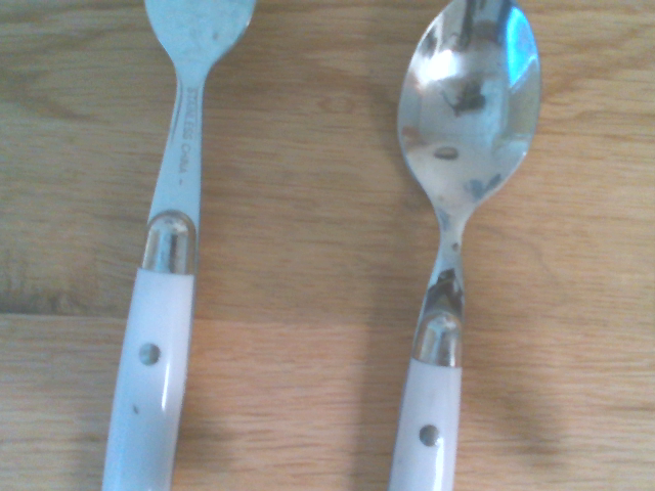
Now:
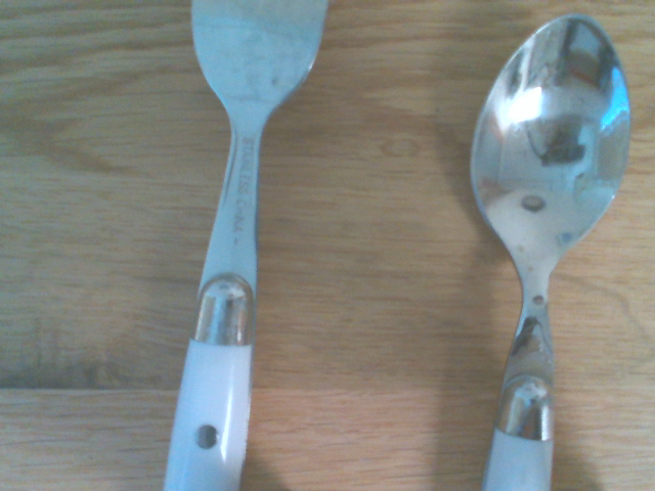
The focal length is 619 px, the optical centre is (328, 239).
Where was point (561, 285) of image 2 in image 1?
[479, 235]
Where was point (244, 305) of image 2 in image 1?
[186, 239]
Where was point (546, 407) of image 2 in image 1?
[454, 338]
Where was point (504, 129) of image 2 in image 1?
[423, 87]
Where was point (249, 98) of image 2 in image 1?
[192, 52]
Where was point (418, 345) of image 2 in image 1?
[349, 284]
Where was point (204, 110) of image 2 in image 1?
[160, 67]
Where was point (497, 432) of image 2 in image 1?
[412, 360]
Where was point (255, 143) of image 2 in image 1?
[198, 93]
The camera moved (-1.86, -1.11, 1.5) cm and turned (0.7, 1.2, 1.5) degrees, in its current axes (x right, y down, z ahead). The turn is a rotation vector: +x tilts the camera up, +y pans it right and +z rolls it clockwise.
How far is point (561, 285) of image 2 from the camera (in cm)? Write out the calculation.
Match in image 1: (479, 235)
Lens distortion: small
Corrected for the turn = (479, 235) rotated by (-0.7, -1.2, -1.5) degrees = (465, 239)
Shift in x = 465 - 561 = -96 px
Pixels from centre = 465 - 328 = 137 px
Depth = (focal length · move right - pixels from centre · move ahead) / shift = (619 · (-1.86) - 137 · 1.5) / (-96) = (-1151.34 - 205.5) / (-96) = -1356.84 / (-96) = 14.1 cm
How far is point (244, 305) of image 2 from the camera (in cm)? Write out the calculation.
Match in image 1: (186, 239)
Lens distortion: small
Corrected for the turn = (186, 239) rotated by (-0.7, -1.2, -1.5) degrees = (172, 250)
Shift in x = 172 - 244 = -72 px
Pixels from centre = 172 - 328 = -156 px
Depth = (focal length · move right - pixels from centre · move ahead) / shift = (619 · (-1.86) - (-156) · 1.5) / (-72) = (-1151.34 - (-234)) / (-72) = -917.34 / (-72) = 12.7 cm
